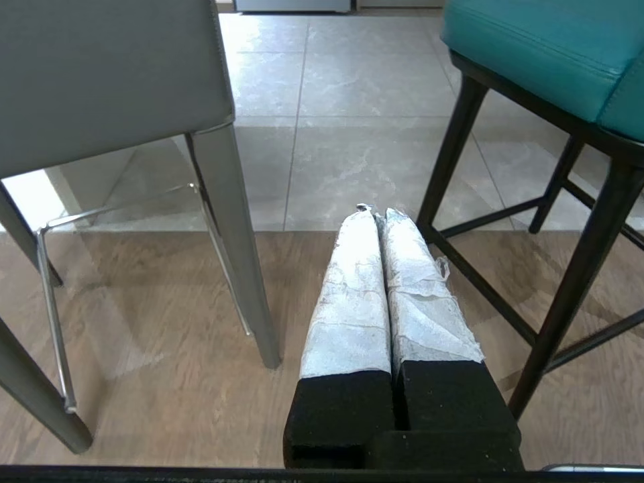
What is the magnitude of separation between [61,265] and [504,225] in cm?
110.6

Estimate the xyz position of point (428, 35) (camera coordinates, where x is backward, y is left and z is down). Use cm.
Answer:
(-210.1, -51.8, -99.5)

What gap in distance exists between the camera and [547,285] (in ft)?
3.201

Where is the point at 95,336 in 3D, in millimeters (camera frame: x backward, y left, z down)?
(-914, 468, 197)

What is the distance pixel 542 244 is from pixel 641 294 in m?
0.237

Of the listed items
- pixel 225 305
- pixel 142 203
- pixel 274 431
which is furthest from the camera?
pixel 142 203

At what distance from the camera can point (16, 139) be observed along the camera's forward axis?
1.337 feet

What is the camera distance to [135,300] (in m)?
0.977

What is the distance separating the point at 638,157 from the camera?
0.430 m

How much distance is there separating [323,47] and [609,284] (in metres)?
1.571

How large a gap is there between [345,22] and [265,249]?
64.50 inches

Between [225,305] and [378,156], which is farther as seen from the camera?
[378,156]

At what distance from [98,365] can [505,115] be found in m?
1.457

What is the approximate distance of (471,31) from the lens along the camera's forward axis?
542mm

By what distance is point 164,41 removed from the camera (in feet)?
1.333

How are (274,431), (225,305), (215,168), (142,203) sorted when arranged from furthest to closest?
(142,203) > (225,305) > (274,431) > (215,168)

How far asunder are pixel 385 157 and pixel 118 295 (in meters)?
0.843

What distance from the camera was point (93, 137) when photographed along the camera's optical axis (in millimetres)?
437

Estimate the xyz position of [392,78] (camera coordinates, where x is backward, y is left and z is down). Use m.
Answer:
(-1.765, -0.286, -0.658)

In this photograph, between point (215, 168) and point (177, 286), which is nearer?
point (215, 168)

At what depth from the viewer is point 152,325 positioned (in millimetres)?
929

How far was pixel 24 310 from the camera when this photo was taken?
962 mm
